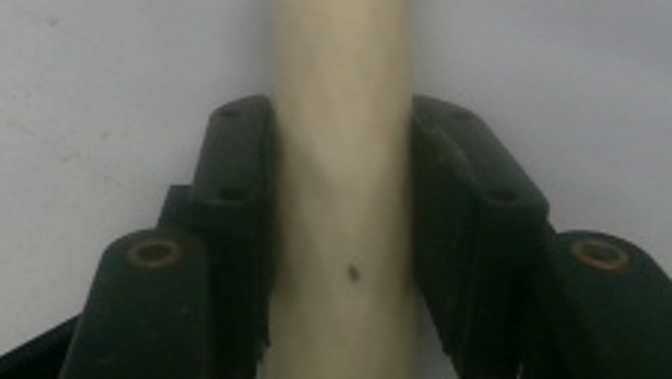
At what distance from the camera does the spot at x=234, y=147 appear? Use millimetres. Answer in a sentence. From the lens, the spot at x=234, y=147 is about 85 millimetres away.
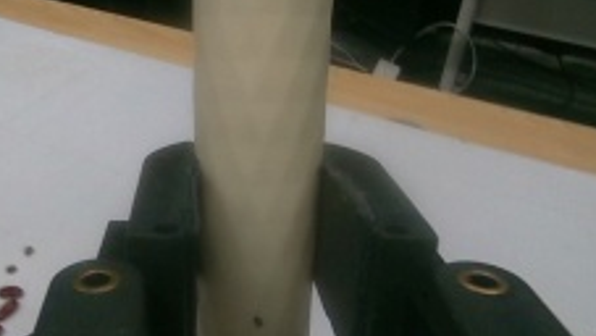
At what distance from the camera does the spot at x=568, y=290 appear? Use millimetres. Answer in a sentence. From the lens, the spot at x=568, y=290 is about 334 millimetres away.
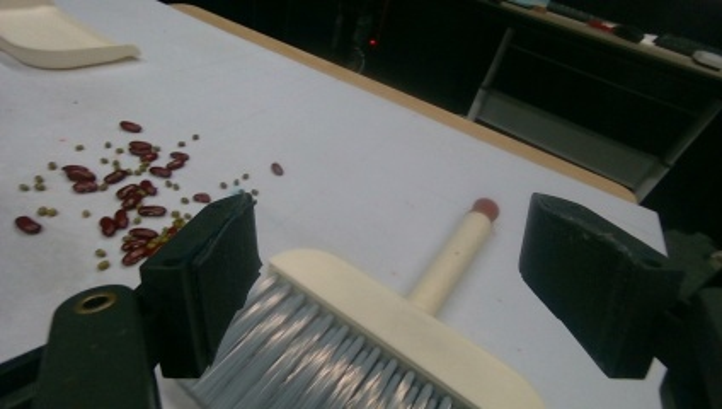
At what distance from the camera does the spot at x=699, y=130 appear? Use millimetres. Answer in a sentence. From the lens, the spot at x=699, y=130 is about 1273 millimetres away.
